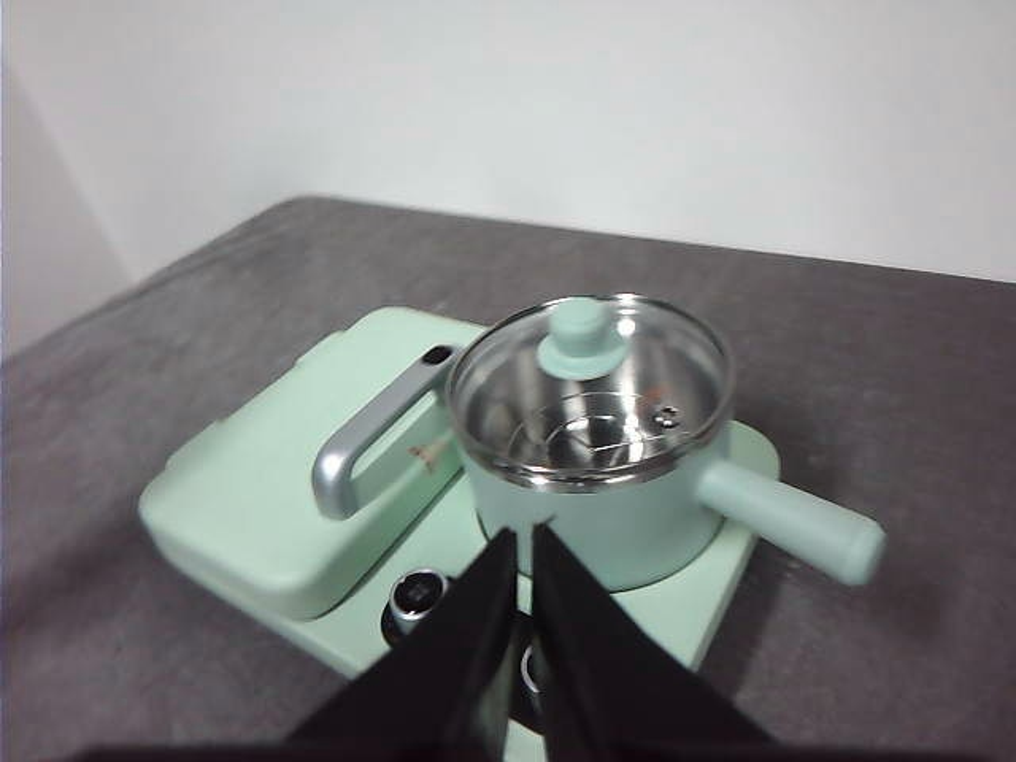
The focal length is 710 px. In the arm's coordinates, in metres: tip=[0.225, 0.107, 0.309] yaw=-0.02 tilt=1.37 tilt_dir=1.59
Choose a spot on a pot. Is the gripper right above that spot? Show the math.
Pot: at (591, 404)
Going straight down, the gripper lands: below the picture
Offset right in the picture ≈ 0.014 m
Offset up in the picture ≈ 0.230 m
Picture right, in the arm's axes = (cos(yaw), sin(yaw)) = (cos(-0.02), sin(-0.02)) = (1.000, -0.020)
Picture up, in the arm's axes = (-sin(yaw), cos(yaw)) = (0.020, 1.000)
Move = offset right · picture right + offset up · picture up = 0.014 · (1.000, -0.020) + 0.230 · (0.020, 1.000) = (0.019, 0.230) m
Goal = tip + move = (0.225, 0.107) + (0.019, 0.230) = (0.244, 0.337) m
Length of the move = √(0.019² + 0.230²) = 0.231 m
Lined up (within 0.02 m)? 0.231 ≥ 0.02, so no
